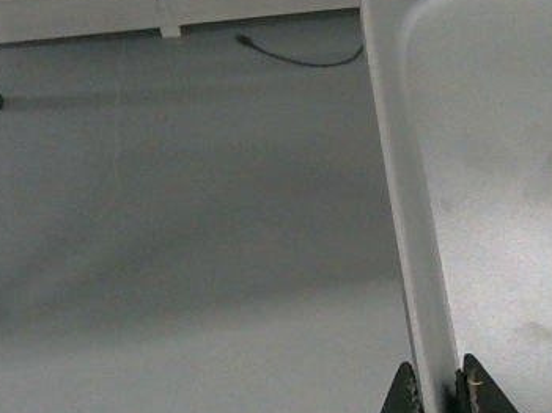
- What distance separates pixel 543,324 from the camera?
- Somewhere near 10.2cm.
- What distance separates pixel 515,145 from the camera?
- Somewhere near 12.2cm.
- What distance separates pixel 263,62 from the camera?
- Somewhere near 143.6cm.
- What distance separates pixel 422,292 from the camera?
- Somewhere near 10.1cm.
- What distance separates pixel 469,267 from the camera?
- Somewhere near 11.0cm.
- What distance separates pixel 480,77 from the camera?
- Somewhere near 13.3cm.
